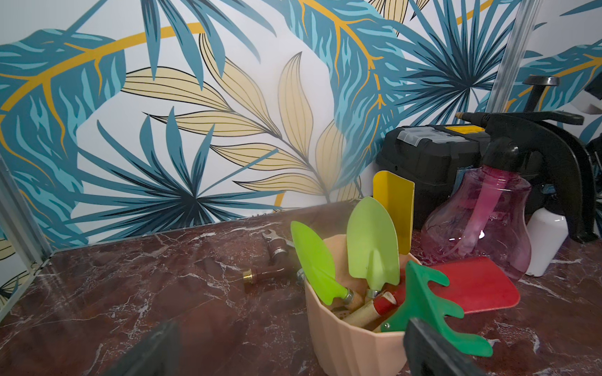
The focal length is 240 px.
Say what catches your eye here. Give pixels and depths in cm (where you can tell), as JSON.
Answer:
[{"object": "red shovel", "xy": [473, 284], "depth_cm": 22.5}, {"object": "green rake", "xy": [428, 306], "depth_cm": 19.3}, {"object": "lime trowel", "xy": [372, 241], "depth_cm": 30.1}, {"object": "wrench", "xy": [271, 237]}, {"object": "yellow scoop", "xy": [393, 200], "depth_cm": 28.5}, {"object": "peach cup", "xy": [352, 350], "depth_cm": 21.9}]

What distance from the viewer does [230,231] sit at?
52.6 centimetres

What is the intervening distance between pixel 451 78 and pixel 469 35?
0.101 m

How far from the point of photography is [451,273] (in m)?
0.241

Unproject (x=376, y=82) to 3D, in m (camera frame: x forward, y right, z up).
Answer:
(0.611, 0.188, 0.246)

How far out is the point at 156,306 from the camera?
13.92 inches

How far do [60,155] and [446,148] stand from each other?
744 millimetres

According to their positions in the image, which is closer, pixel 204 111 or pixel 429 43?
pixel 204 111

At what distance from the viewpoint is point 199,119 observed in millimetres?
491

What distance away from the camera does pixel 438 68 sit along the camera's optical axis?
0.660 metres

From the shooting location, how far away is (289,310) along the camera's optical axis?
358mm

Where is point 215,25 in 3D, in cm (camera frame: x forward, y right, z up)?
(44.5, -16.2, 28.6)

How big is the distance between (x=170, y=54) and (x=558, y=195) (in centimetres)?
61.6

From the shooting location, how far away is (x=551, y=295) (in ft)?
1.329

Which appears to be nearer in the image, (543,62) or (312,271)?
(312,271)

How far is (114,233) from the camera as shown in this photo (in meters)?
0.511

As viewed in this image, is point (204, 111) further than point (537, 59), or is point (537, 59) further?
point (537, 59)

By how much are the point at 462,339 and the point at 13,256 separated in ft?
2.347
